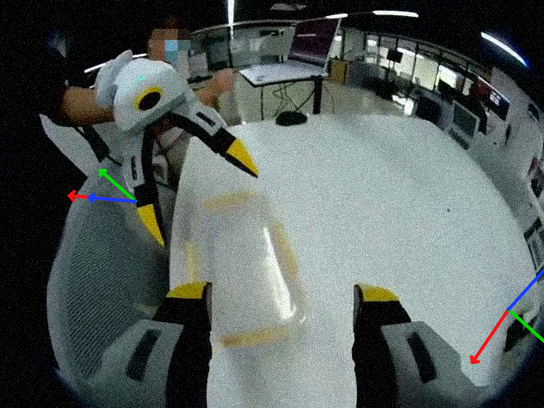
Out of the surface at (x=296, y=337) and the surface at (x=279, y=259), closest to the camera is the surface at (x=296, y=337).
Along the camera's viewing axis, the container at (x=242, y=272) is 0.239 metres out.
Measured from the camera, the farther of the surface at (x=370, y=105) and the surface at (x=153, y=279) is the surface at (x=370, y=105).
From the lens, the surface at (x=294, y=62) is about 0.593 metres away.
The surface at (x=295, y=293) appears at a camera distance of 0.217 metres.
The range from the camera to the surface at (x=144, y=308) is 0.183 metres.
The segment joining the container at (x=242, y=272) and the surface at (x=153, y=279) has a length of 0.158 metres.
